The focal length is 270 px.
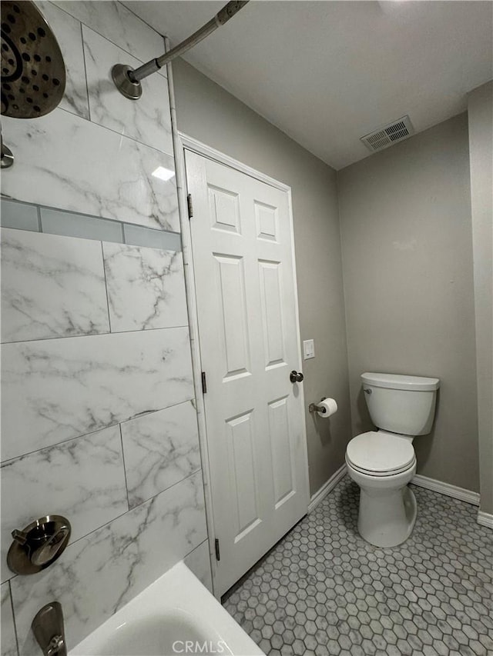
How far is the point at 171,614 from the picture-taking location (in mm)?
862

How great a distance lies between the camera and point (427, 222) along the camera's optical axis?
1800 millimetres

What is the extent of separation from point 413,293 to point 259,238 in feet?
3.92

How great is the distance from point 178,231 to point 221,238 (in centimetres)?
25

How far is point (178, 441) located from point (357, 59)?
5.98ft

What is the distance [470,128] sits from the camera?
57.9 inches

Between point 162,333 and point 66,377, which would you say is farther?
point 162,333

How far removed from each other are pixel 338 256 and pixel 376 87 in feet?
3.33

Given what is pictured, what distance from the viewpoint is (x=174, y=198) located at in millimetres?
1062

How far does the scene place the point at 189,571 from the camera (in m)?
0.99

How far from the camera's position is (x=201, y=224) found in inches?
46.5

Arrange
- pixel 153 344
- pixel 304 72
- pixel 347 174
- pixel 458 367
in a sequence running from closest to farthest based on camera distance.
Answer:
1. pixel 153 344
2. pixel 304 72
3. pixel 458 367
4. pixel 347 174

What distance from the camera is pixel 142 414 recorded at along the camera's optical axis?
3.09 feet

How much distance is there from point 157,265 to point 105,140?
42 cm

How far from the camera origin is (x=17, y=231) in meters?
0.71

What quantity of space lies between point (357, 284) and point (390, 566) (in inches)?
67.8

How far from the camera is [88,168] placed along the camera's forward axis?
836 millimetres

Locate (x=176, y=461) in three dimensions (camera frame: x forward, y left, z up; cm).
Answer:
(103, 27, -51)

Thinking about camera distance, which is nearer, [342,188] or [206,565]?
[206,565]

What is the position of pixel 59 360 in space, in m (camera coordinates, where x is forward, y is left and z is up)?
(0.77, 0.53, -0.09)

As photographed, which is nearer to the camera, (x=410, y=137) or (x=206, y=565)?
(x=206, y=565)

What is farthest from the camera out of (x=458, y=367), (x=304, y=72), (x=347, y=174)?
(x=347, y=174)

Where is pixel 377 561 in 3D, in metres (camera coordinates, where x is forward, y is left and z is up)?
(1.39, -0.67, -1.20)
